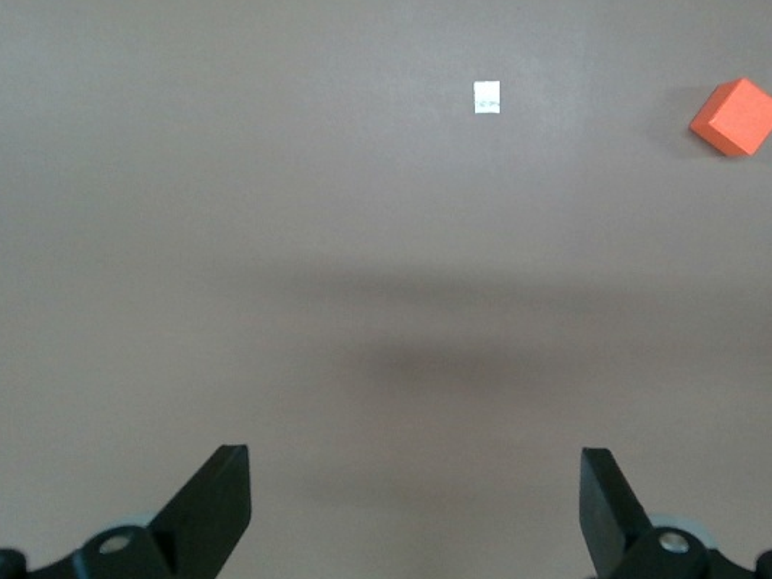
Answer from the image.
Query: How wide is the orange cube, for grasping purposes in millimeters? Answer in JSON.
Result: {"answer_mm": 62}
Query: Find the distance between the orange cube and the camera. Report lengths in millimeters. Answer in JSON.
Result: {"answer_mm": 486}
